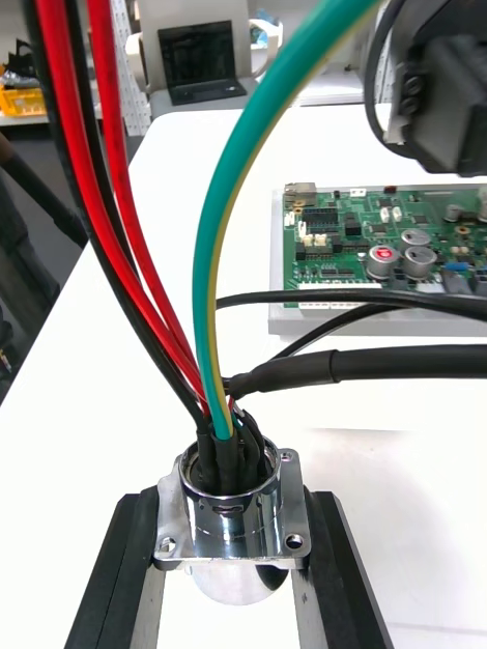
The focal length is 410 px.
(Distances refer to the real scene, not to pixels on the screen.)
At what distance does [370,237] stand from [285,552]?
25.5cm

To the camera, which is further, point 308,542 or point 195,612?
point 195,612

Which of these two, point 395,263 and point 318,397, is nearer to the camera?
point 395,263

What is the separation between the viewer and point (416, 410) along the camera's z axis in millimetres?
372

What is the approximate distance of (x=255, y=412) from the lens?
379 millimetres

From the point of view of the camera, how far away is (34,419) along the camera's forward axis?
389 mm

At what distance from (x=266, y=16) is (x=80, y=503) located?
255.2cm

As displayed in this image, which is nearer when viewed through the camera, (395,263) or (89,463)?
(395,263)

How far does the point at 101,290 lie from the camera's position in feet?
1.673

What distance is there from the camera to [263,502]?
0.091 m

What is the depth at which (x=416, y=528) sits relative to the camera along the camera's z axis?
30.5 centimetres

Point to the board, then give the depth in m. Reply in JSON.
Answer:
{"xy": [392, 252], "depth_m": 0.267}

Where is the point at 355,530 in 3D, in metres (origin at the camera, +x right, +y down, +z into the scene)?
(0.085, 0.156, 0.307)

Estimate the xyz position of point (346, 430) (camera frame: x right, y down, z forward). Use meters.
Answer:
(0.091, 0.094, 0.361)

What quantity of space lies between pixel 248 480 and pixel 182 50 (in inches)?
75.01

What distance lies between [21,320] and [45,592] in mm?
448

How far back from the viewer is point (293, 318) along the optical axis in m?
0.253

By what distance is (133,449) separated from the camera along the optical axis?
0.362 meters
